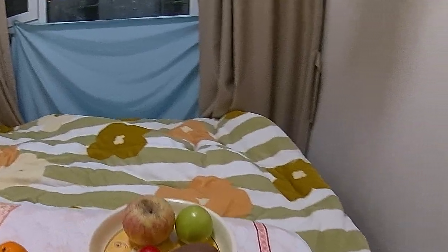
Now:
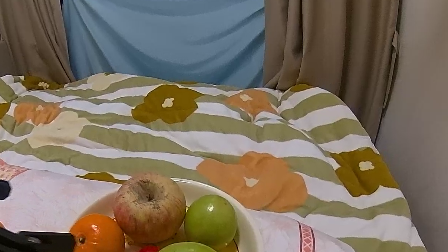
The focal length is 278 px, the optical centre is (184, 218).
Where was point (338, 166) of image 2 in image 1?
[274, 178]
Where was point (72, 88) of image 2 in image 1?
[24, 131]
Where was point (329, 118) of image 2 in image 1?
[262, 138]
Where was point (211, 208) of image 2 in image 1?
[194, 214]
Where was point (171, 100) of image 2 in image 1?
[121, 137]
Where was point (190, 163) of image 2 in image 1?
[148, 191]
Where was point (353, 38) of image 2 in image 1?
[279, 64]
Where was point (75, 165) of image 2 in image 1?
[44, 202]
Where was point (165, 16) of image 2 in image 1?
[107, 57]
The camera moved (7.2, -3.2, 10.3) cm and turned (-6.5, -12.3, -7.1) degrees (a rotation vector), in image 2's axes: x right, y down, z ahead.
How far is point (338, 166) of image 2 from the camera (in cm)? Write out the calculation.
Same point in image 1: (274, 178)
Lens distortion: too large to triangulate
Estimated depth ≈ 69.8 cm
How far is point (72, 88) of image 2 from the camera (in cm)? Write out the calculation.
Same point in image 1: (24, 131)
Lens distortion: too large to triangulate
Estimated depth ≈ 123.3 cm
